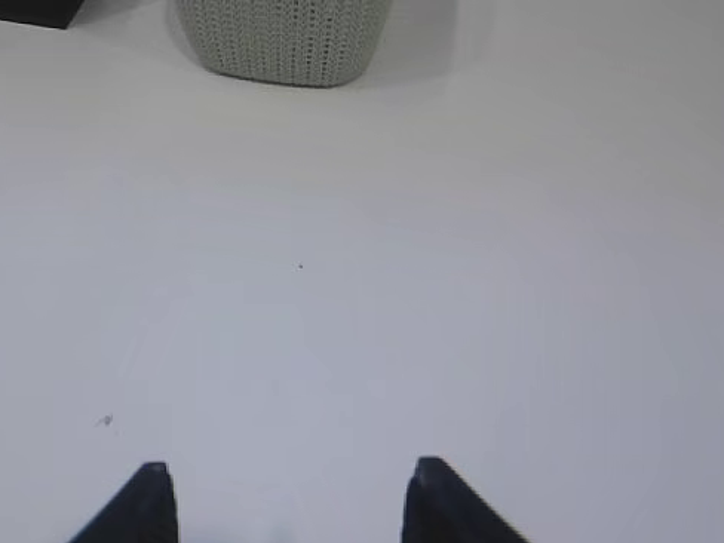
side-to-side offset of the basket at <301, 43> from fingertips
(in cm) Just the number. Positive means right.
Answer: 1.8
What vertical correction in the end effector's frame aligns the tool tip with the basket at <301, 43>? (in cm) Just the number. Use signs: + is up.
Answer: 4.5
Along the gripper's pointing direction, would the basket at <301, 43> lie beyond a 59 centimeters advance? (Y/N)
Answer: N.
